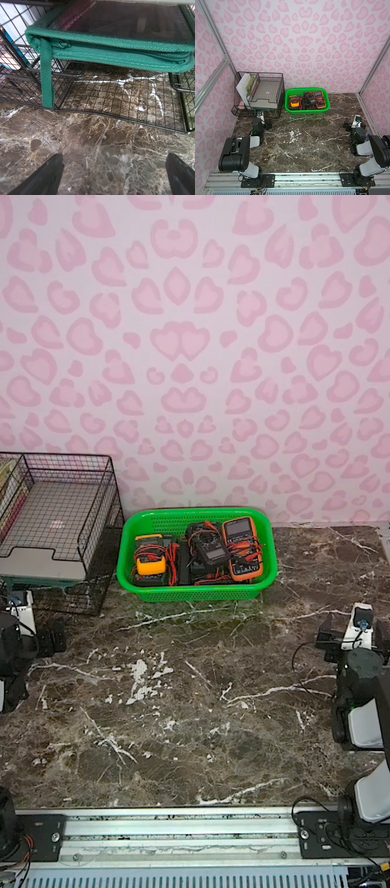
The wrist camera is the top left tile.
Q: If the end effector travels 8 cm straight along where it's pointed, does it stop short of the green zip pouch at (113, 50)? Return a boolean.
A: false
